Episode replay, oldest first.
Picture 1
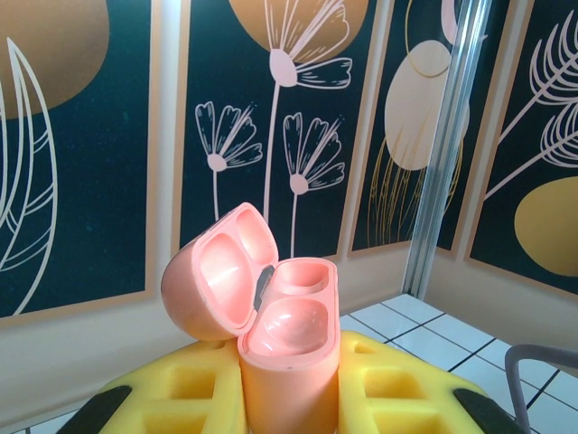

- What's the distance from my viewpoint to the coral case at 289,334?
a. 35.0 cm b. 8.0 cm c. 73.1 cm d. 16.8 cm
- b.
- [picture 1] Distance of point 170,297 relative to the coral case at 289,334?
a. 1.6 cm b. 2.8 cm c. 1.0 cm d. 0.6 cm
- b.
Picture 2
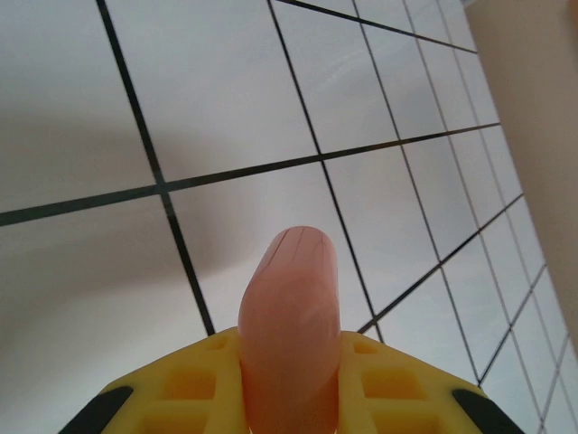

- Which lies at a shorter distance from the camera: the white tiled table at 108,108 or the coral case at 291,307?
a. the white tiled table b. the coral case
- b.
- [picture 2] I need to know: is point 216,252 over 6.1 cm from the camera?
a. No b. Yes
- b.
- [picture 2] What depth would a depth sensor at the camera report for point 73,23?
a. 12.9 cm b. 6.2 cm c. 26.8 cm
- a.
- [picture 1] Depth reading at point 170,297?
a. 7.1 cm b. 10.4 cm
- a.
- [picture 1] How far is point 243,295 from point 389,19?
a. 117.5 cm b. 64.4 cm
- b.
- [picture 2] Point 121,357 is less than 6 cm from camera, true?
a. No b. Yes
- a.
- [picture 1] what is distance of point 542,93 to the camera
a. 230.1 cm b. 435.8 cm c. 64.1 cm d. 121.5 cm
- c.
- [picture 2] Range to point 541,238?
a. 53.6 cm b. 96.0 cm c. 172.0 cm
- a.
